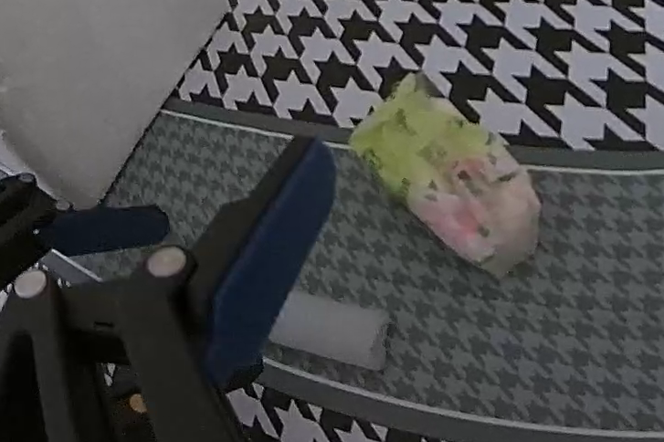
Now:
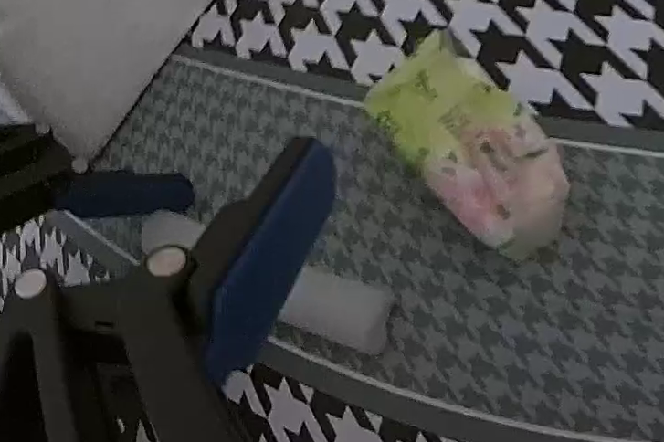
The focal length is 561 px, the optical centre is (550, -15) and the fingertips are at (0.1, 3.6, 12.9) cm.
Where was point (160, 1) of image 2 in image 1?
[148, 57]
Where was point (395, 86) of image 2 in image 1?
[377, 124]
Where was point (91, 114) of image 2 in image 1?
[90, 167]
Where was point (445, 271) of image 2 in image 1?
[433, 291]
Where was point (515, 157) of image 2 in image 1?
[490, 182]
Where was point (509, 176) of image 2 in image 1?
[485, 199]
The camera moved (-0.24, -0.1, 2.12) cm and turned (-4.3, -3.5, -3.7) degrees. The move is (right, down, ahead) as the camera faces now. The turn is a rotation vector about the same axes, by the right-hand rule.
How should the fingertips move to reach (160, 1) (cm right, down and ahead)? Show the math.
In image 1: (148, 57)
Lens distortion: too large to triangulate
Estimated depth ≈ 23.6 cm
Right of the camera ≈ -19.9 cm
Down from the camera ≈ 0.8 cm
Offset = (right, down, depth) - fingertips = (-19.9, 0.8, 23.6) - (0.1, 3.6, 12.9) = (-20.0, -2.8, 10.7) cm
Is that point where the fingertips would close? no
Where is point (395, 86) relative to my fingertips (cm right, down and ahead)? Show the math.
In image 1: (377, 124)
Lens distortion: too large to triangulate
Estimated depth ≈ 18.3 cm
Right of the camera ≈ -5.2 cm
Down from the camera ≈ 3.4 cm
Offset = (right, down, depth) - fingertips = (-5.2, 3.4, 18.3) - (0.1, 3.6, 12.9) = (-5.3, -0.2, 5.4) cm
Is that point where the fingertips would close? no
